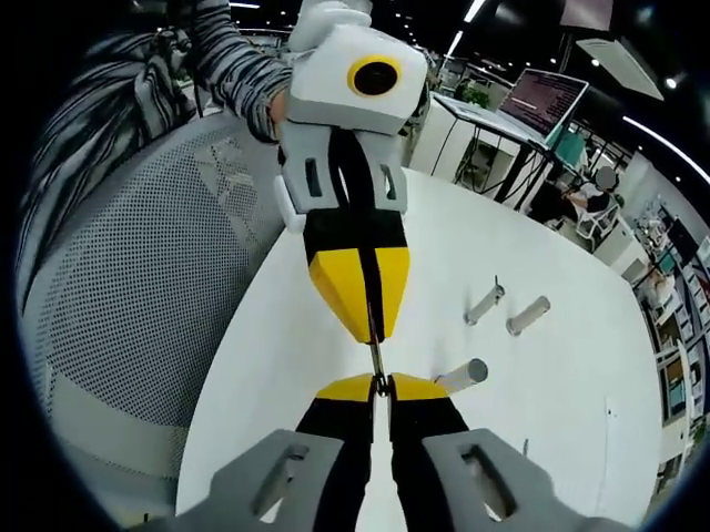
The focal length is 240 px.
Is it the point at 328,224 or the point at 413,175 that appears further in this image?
the point at 413,175

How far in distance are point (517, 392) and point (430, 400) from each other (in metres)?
0.21

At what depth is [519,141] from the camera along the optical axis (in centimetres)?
41.0

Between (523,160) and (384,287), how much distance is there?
78.3 cm

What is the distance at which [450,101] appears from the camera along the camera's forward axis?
533 mm

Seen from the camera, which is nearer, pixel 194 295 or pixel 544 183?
pixel 194 295

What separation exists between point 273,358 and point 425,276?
0.20 meters

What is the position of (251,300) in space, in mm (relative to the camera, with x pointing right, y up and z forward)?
(-121, -31, 219)

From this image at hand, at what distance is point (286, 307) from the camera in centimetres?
22.5

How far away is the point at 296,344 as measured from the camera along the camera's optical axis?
8.01 inches

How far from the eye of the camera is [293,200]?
10.8 centimetres

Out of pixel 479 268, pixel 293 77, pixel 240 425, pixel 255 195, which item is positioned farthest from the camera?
pixel 479 268

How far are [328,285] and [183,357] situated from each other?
191mm

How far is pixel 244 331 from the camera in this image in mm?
198

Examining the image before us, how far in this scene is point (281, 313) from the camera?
219 millimetres

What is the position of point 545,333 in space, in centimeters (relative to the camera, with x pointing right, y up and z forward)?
(26.1, -9.2, 26.7)

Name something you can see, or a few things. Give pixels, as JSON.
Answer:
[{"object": "mesh chair", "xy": [143, 333]}]

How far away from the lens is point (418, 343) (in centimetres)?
22.9
